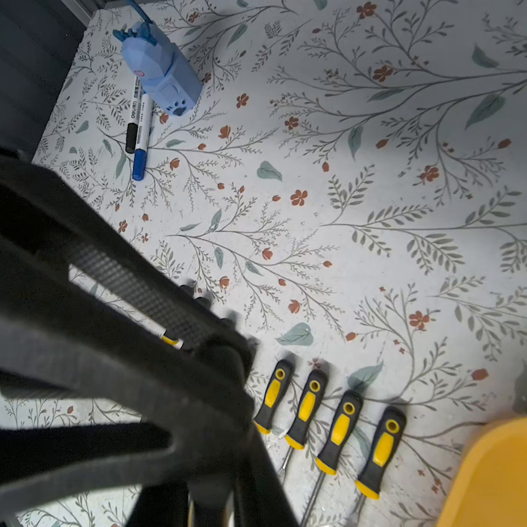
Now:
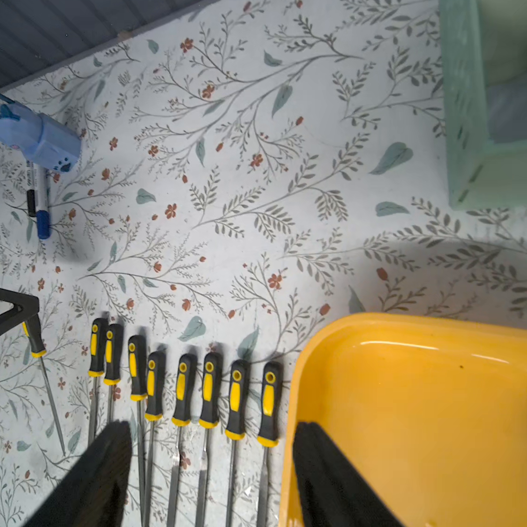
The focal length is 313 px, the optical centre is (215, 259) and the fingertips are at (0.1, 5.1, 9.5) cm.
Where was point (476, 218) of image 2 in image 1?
out of view
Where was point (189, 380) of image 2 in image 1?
[282, 389]
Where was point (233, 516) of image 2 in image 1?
out of view
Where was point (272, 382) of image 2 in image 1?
[394, 432]
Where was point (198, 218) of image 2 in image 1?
[333, 216]
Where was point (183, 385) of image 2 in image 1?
[275, 392]
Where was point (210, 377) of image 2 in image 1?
[313, 397]
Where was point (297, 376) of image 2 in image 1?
[468, 472]
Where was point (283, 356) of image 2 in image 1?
[407, 405]
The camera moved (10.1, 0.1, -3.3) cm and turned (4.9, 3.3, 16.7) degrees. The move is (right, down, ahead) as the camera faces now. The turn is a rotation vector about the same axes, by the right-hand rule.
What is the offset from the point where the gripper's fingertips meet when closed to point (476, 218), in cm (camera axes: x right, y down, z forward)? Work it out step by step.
In image 1: out of view, so can't triangulate
Depth by eye ≈ 22.1 cm
Right of the camera ≈ 18.5 cm
Down from the camera ≈ -2.7 cm
From the fingertips = (right, down, depth) - fingertips = (18.5, -2.7, 22.1) - (0.1, 5.1, 9.5) = (18.4, -7.8, 12.6) cm
Would closing now pinch that exact spot? no
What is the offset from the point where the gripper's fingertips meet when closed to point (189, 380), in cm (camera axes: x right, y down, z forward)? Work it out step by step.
In image 1: (282, 389)
Lens distortion: small
Corrected for the turn = (282, 389) rotated by (-4.9, -3.3, -16.7) degrees = (305, 396)
Disparity in x = 305 - 189 = 116 px
Pixels from centre = 305 - 215 = 90 px
Depth = (focal length × move right - pixels from centre × move ahead) / disparity = (313 × 10.1 - 90 × (-3.3)) / 116 = (3161.3 - (-297)) / 116 = 3458.3 / 116 = 29.8 cm
Right of the camera ≈ -2.5 cm
Down from the camera ≈ 10.8 cm
From the fingertips = (right, down, depth) - fingertips = (-2.5, 10.8, 29.8) - (0.1, 5.1, 9.5) = (-2.6, 5.7, 20.3) cm
Would closing now pinch that exact spot? no
